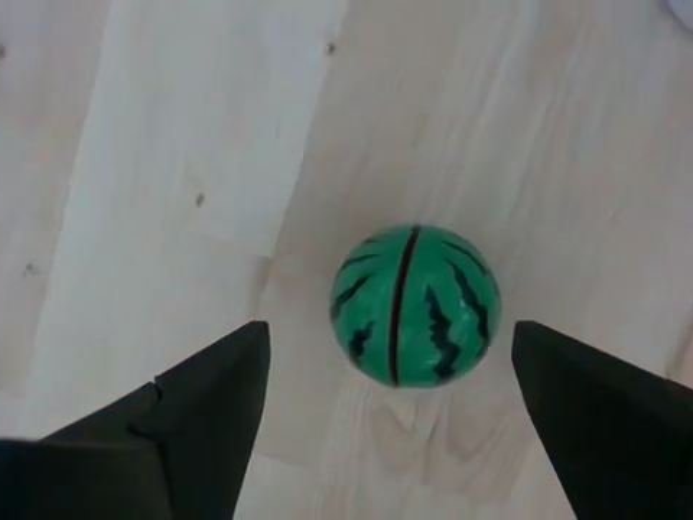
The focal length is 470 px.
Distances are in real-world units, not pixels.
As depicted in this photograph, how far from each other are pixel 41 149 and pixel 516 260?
21.7 cm

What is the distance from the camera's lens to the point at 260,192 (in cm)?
20.8

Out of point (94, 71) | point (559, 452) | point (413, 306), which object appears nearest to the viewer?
point (559, 452)

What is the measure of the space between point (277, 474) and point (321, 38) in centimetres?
20.2

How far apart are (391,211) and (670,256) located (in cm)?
12.9

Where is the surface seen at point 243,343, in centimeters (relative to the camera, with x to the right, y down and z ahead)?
(-2.0, 1.6, 9.3)

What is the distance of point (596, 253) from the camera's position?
209mm

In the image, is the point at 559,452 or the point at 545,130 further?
the point at 545,130

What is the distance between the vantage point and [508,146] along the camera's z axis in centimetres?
20.3

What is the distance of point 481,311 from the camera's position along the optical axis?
15.8 centimetres

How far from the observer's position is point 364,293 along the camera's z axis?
162 millimetres

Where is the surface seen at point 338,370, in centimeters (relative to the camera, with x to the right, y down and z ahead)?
(-0.4, 5.2, 21.9)

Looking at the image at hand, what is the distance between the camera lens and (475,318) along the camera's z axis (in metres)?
0.158

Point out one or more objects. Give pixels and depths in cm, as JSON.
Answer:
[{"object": "dark-green striped round toy ball", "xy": [415, 305], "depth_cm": 15.6}]

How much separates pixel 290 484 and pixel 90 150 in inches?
7.11

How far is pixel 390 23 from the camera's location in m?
0.197

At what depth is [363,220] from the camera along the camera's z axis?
20.9 centimetres

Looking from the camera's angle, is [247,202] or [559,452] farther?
[247,202]
